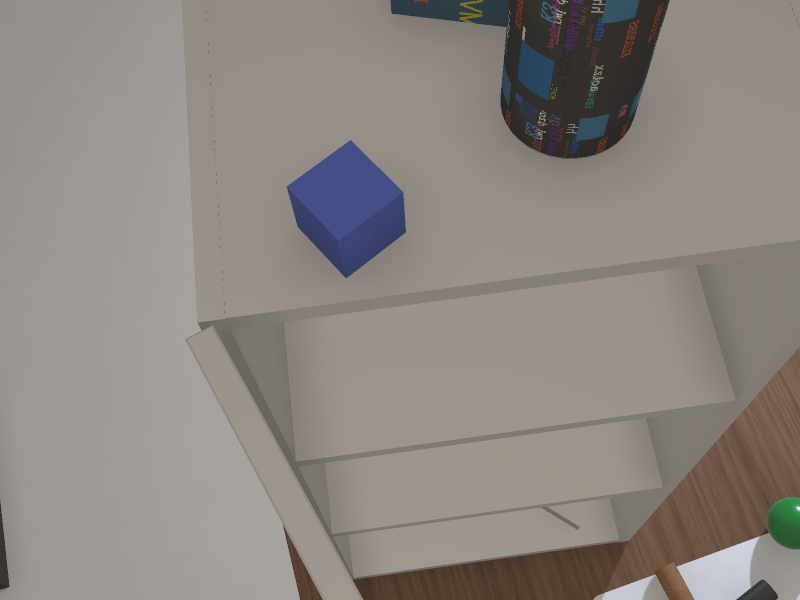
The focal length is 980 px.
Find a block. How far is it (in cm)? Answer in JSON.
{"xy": [348, 208], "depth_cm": 42.3}
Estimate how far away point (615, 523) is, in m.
1.110
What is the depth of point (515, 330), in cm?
69.5
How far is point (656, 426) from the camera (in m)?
0.879
